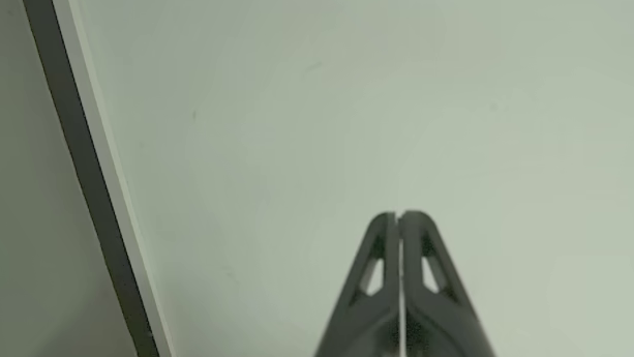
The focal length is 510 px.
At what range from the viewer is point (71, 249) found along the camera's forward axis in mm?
804

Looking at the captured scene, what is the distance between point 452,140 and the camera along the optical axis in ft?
2.249

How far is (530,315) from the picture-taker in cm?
80.2

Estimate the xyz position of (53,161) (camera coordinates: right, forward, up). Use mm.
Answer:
(-368, 762, 23)

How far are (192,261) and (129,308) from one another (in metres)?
0.169

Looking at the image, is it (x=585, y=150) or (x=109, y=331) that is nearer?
(x=585, y=150)

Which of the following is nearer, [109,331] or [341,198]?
[341,198]

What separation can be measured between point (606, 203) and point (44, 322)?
81.9 cm

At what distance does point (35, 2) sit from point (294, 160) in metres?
0.384

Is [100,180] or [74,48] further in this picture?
[100,180]

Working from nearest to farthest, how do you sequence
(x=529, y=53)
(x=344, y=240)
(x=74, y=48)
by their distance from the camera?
(x=529, y=53) → (x=74, y=48) → (x=344, y=240)

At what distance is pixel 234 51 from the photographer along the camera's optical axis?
2.232 feet

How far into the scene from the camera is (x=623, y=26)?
1.890 ft

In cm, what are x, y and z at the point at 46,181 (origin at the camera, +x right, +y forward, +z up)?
(-37.1, 74.8, -0.5)

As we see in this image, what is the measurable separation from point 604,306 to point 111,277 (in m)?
0.827

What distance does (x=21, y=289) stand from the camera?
2.322 ft

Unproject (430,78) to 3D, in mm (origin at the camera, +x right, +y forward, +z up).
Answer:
(150, 651, 132)

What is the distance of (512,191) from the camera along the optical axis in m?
0.705

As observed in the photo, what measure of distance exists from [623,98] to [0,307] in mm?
840

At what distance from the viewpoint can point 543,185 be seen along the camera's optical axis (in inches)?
27.23

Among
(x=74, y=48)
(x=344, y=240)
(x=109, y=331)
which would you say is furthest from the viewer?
(x=109, y=331)

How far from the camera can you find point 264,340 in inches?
36.26

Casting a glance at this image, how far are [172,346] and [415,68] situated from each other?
0.677 meters
